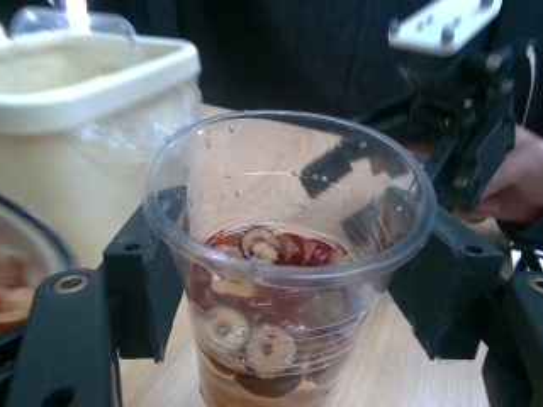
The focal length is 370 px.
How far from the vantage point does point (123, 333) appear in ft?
0.246

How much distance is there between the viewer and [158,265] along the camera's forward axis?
2.99 inches

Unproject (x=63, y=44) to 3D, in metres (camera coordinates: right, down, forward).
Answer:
(-0.184, -0.140, 0.314)

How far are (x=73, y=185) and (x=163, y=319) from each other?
14.7 cm

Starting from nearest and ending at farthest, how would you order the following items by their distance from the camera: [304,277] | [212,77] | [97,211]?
[304,277], [97,211], [212,77]

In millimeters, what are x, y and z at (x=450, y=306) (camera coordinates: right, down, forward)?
(35, 20, 74)

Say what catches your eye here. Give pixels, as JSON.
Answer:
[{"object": "clear plastic cup", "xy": [291, 255]}]

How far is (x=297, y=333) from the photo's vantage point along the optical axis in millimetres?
75

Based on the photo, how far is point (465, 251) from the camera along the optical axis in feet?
0.232

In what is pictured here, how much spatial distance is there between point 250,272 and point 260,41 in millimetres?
1407

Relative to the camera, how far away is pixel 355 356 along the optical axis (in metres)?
0.234

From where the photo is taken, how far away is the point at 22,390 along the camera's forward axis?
0.046 m

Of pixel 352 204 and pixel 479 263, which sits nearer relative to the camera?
pixel 479 263

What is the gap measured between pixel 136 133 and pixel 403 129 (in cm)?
18.1

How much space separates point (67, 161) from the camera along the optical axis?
186 mm

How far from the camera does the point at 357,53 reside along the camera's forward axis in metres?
1.189

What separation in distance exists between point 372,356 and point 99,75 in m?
0.304

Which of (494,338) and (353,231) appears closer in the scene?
(494,338)
